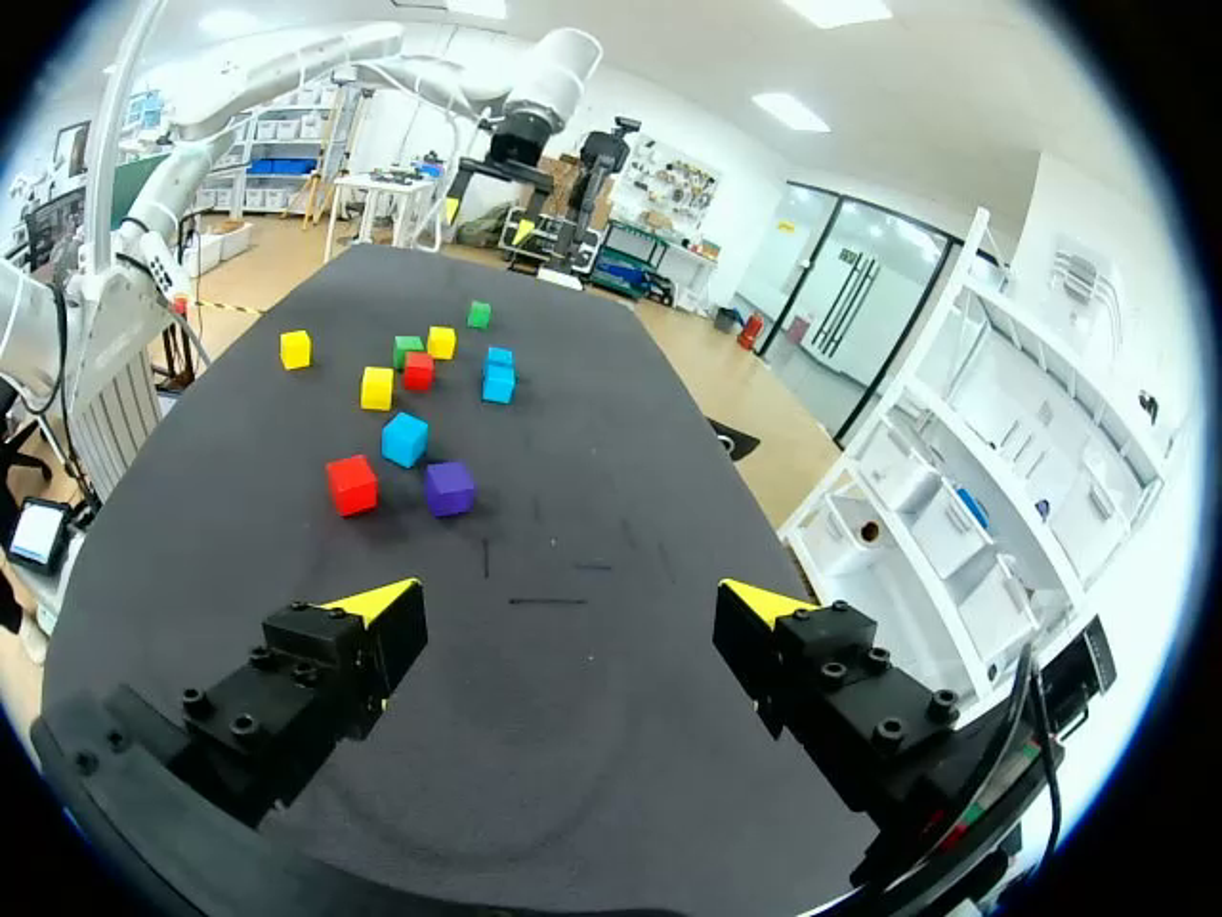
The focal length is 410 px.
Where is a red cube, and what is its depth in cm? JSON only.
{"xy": [350, 476], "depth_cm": 25.2}
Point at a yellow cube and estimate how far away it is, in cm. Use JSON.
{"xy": [379, 381], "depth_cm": 34.7}
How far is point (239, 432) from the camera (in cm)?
26.5
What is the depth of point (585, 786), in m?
0.17
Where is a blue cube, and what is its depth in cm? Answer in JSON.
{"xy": [405, 438], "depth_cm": 30.8}
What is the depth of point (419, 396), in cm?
40.1
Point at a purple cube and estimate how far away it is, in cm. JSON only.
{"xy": [447, 482], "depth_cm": 28.7}
